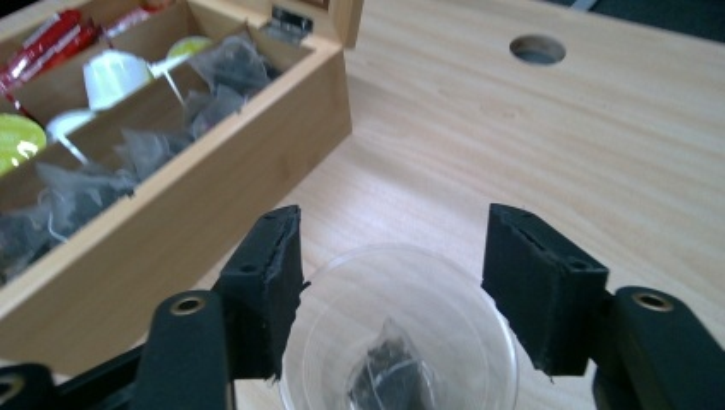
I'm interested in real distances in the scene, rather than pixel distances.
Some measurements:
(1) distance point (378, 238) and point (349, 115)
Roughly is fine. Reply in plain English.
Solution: Around 101 mm.
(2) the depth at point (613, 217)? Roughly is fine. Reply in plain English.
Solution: I'd say 237 mm.
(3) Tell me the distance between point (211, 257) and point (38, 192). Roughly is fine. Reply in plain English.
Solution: I'd say 97 mm.
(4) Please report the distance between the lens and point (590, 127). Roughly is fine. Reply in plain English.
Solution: 285 mm, roughly.
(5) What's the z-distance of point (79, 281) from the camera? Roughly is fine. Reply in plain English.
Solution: 164 mm, roughly.
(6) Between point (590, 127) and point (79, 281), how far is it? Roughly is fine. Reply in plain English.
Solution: About 339 mm, straight-line.
